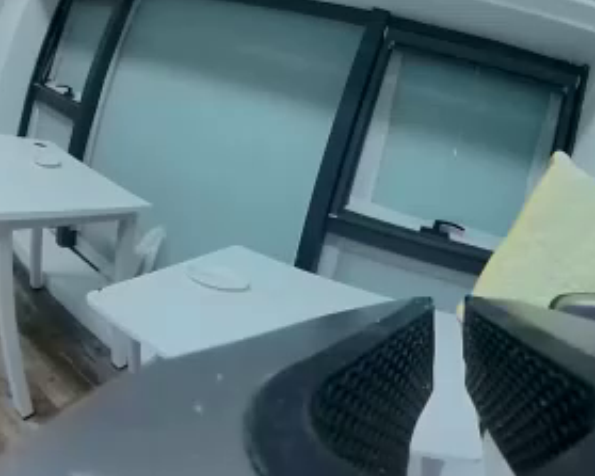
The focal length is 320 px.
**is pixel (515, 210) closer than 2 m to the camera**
yes

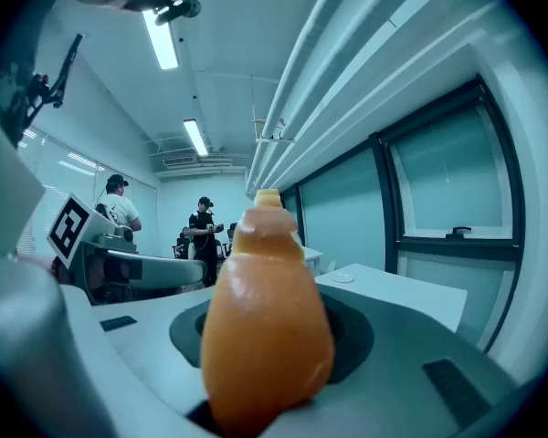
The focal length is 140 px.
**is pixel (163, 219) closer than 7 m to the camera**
yes

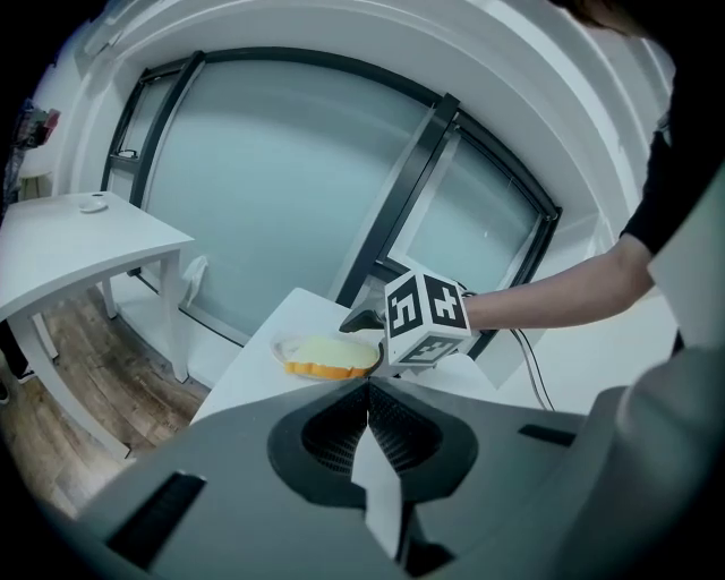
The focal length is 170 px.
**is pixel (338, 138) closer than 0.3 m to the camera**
no

